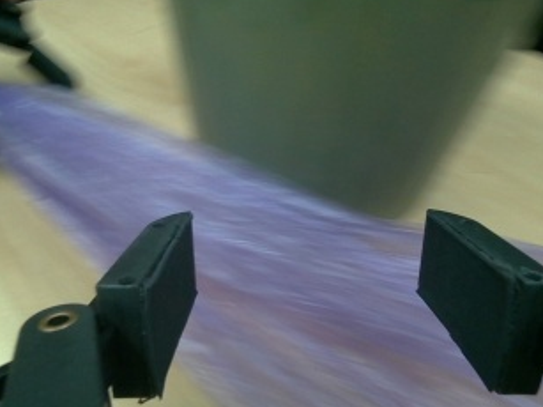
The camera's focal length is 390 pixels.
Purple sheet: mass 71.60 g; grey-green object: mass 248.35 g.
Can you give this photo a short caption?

A gripper's two dark jaws are open over a shiny purple sheet, with a blurry grey-green object behind it.

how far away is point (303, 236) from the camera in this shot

Its depth is about 21.4 cm.

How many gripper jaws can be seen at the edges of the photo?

Two gripper jaws can be seen.

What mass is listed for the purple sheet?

71.60 g

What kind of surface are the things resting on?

A pale, wood-like surface

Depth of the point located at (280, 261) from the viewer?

Around 20.3 cm.

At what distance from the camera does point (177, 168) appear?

Roughly 24.8 cm.

